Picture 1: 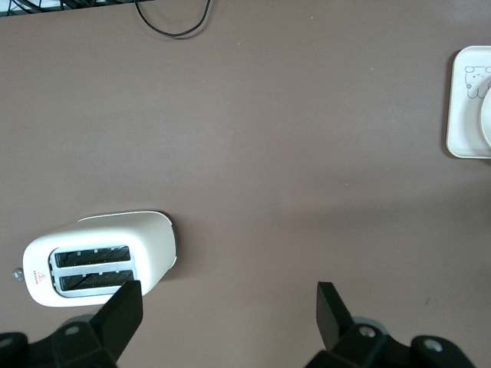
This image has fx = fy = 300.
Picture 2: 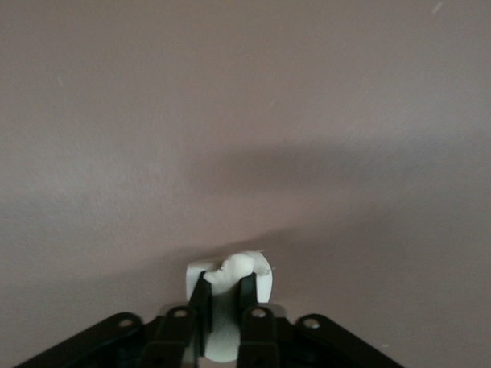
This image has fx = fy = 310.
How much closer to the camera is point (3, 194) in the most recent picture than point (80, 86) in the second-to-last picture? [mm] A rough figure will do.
424 millimeters.
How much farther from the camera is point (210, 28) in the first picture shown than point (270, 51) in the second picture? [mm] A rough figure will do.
397 millimeters.
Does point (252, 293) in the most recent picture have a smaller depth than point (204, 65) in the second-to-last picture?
Yes.
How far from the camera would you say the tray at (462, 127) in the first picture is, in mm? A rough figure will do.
601 millimeters.
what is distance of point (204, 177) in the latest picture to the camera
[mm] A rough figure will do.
203 millimeters.
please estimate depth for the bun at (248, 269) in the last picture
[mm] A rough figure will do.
155 millimeters.
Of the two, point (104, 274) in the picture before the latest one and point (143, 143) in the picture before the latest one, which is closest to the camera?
Point (104, 274) in the picture before the latest one.
